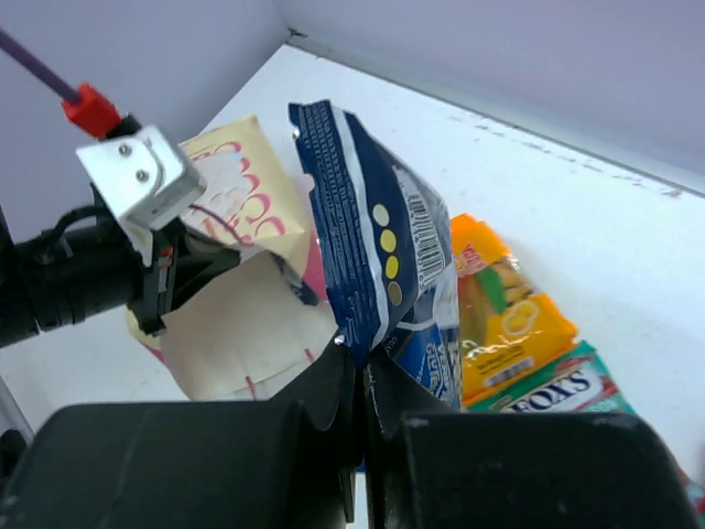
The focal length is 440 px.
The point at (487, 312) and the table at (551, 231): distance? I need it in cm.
16.3
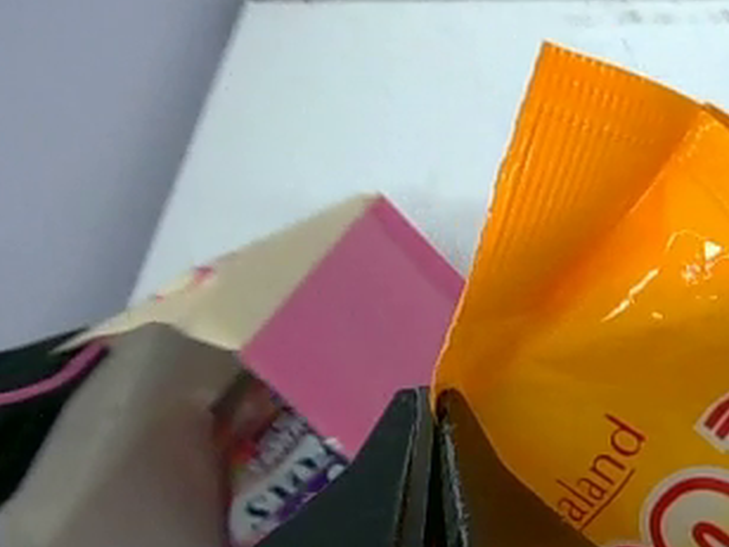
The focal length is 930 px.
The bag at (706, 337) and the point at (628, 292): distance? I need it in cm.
1.5
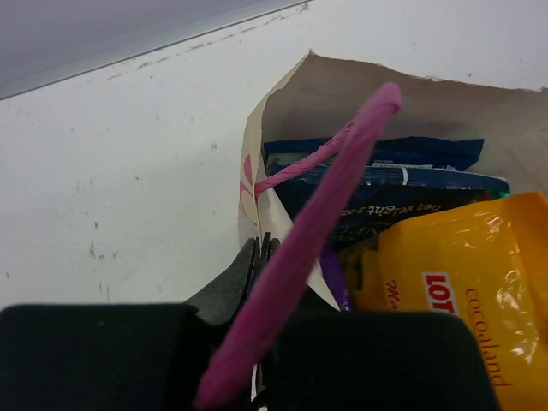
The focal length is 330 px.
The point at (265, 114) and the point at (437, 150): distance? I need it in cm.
11.0
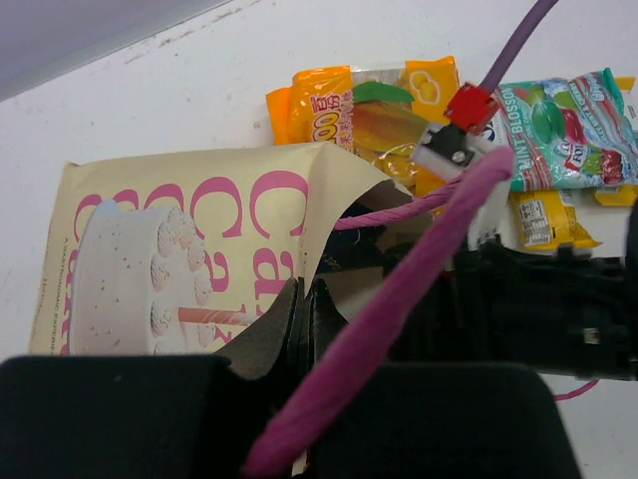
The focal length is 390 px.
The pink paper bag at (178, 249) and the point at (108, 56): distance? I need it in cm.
38.8
